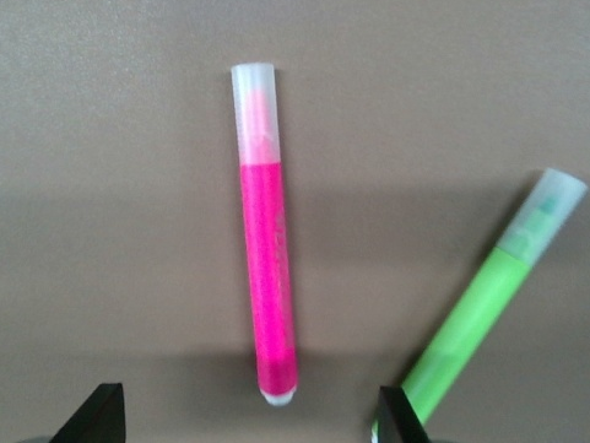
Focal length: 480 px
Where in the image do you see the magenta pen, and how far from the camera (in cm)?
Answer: (268,234), 17.6 cm
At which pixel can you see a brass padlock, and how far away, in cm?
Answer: This image doesn't seem to have a brass padlock in it.
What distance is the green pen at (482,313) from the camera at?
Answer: ~18.1 cm
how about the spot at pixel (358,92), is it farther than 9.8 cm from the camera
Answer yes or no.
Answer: Yes
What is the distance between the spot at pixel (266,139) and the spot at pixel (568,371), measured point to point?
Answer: ~15.6 cm
